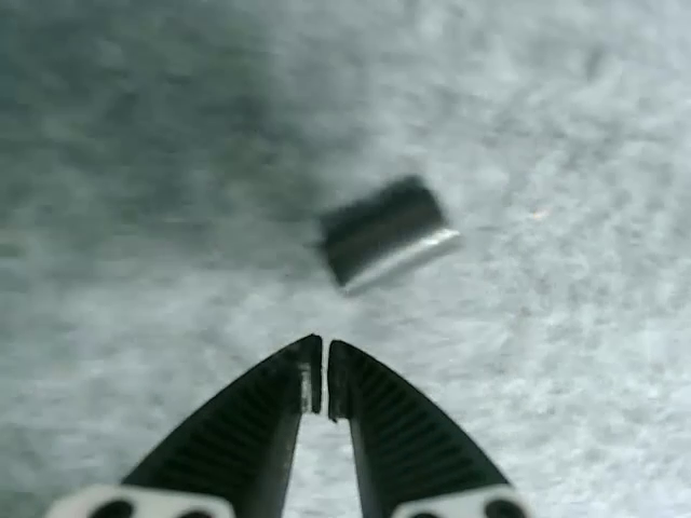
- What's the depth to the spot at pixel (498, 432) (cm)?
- Around 15.6 cm.
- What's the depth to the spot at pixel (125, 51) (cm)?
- Around 12.5 cm.
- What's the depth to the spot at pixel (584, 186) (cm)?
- Around 13.4 cm.
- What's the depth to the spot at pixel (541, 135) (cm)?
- Around 13.0 cm.
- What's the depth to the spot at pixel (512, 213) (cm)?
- Around 13.6 cm.
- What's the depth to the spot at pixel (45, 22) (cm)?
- Around 12.2 cm.
